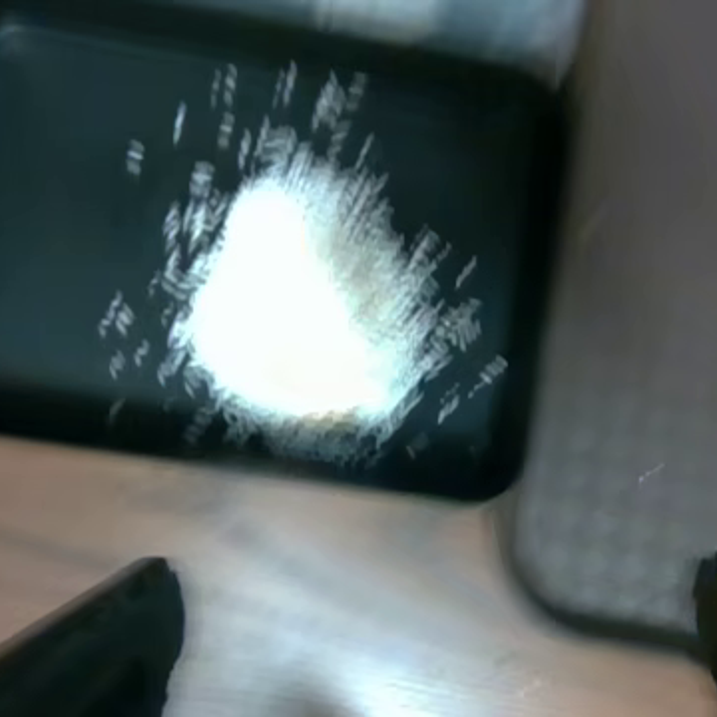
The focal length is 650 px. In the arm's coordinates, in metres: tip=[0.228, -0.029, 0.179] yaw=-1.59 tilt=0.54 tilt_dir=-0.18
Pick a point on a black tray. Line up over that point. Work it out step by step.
Black tray: pixel (0, 245)
Going straight down, the gripper lands at: (389, 468)
Offset right in the picture: about -0.170 m
Offset up in the picture: about 0.095 m
Picture right, in the arm's axes = (cos(yaw), sin(yaw)) = (cos(-1.59), sin(-1.59)) = (-0.019, -1.000)
Picture up, in the arm's axes = (-sin(yaw), cos(yaw)) = (1.000, -0.019)
Move = offset right * picture right + offset up * picture up = -0.170 * (-0.019, -1.000) + 0.095 * (1.000, -0.019) = (0.098, 0.168) m
New position = tip + move = (0.228, -0.029) + (0.098, 0.168) = (0.326, 0.139) m
Distance to move = sqrt(0.098^2 + 0.168^2) = 0.194 m
Lined up before the move (within 0.02 m)? 0.194 >= 0.02, so no
